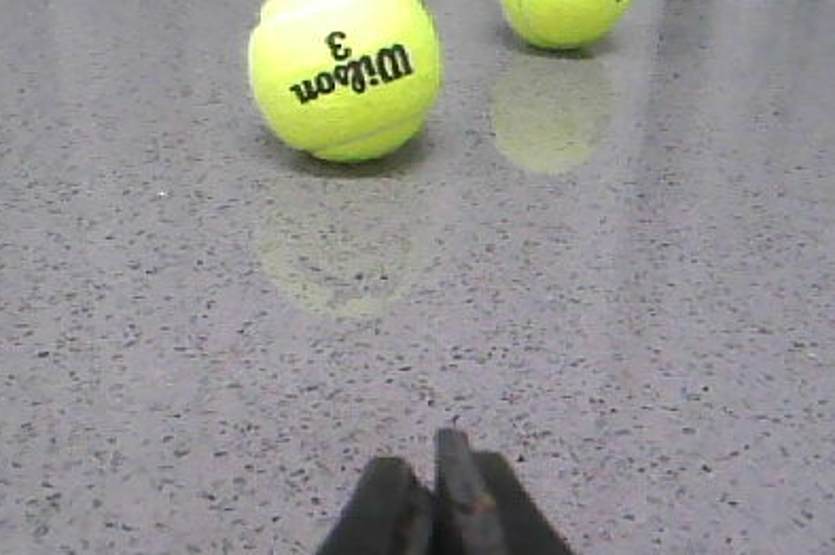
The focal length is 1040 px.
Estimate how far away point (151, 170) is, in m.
0.36
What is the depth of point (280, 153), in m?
0.38
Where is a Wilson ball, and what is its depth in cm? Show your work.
Pixel: (346, 62)
Edges: (249, 62), (441, 62)
Size in the image = 441 - 249 = 192 px
Physical size: about 6.5 cm
Depth = focal length * physical size / size in the image = 1040 * 6.5 / 192 = 35.2 cm
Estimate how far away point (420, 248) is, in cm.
32.1
